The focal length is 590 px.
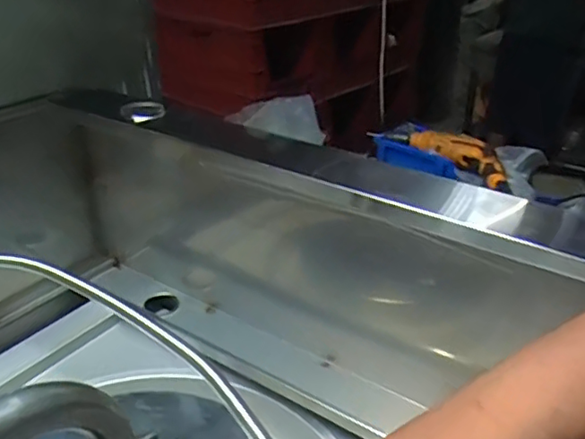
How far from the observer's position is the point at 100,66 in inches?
85.68

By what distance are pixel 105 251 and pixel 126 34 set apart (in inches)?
56.98

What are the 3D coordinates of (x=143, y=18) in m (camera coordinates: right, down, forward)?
(-0.539, -0.729, 2.124)

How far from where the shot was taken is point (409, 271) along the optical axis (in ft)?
2.58

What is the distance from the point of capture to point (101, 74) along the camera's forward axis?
85.40 inches

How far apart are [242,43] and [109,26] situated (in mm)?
541

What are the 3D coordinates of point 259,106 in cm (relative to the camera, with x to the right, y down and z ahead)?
(-6.6, -22.5, 116.5)

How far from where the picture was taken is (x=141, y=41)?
2163 mm

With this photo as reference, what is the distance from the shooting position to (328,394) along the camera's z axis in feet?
2.37

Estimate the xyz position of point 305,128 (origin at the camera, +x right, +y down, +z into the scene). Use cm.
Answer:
(2.7, -18.4, 118.7)

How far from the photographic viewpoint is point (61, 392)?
0.43 m

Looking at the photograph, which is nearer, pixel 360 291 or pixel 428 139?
pixel 360 291

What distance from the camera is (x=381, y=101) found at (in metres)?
2.28

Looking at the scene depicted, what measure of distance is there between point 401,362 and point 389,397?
0.165 feet

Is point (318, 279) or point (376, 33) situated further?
point (376, 33)

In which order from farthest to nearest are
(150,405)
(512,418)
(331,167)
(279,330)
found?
(279,330) → (150,405) → (331,167) → (512,418)

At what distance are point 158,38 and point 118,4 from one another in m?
0.17

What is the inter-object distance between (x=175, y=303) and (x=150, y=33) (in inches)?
61.69

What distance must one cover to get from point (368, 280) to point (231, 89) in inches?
54.56

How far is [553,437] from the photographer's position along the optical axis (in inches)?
7.86

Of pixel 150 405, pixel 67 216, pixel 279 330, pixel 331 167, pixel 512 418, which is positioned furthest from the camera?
pixel 67 216

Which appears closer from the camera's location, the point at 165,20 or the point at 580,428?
the point at 580,428

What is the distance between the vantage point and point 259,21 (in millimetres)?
1887
